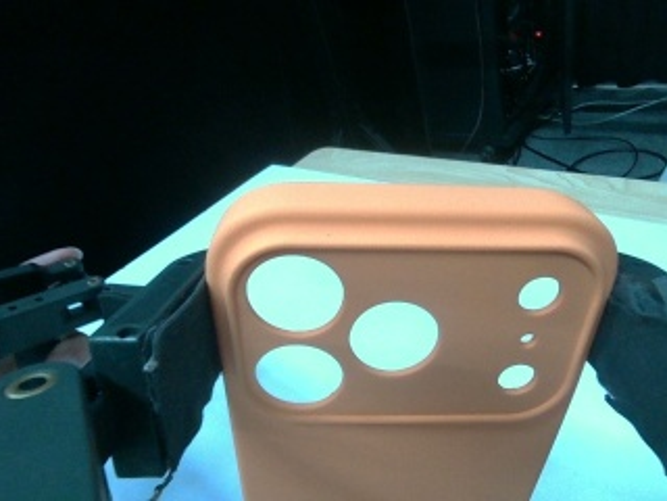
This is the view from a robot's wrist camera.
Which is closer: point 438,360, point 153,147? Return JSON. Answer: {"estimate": "point 438,360"}
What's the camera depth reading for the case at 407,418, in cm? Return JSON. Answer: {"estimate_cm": 9.0}
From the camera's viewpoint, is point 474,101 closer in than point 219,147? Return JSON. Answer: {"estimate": false}
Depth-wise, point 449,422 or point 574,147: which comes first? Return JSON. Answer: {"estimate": "point 449,422"}
